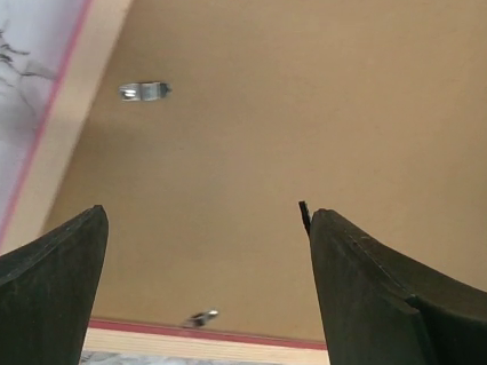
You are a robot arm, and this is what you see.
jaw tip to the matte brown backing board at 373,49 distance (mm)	164
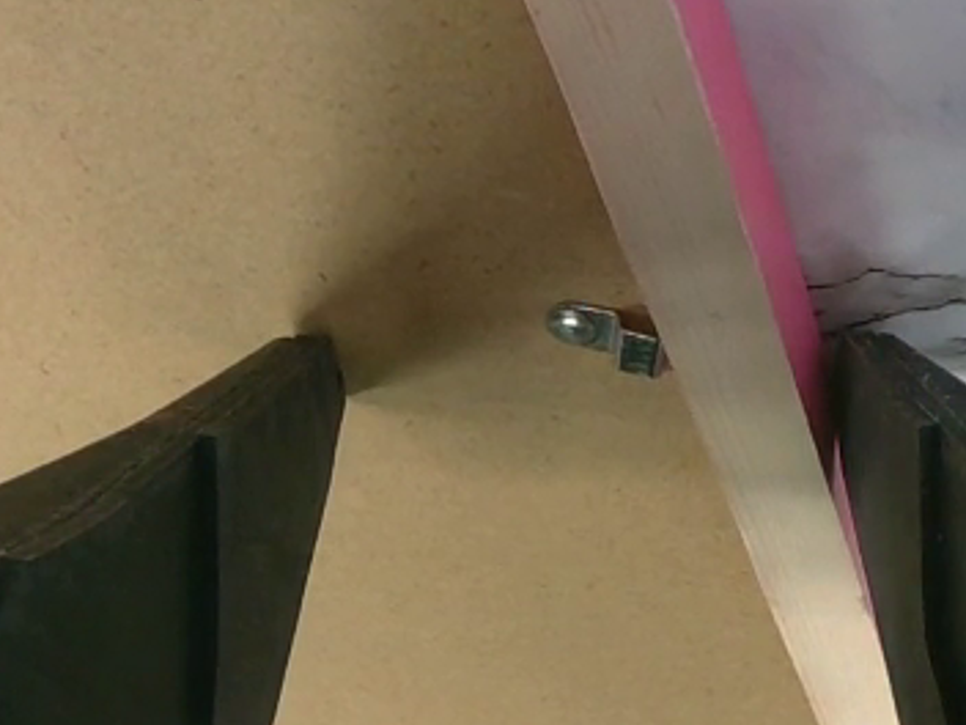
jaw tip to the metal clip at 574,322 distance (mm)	7
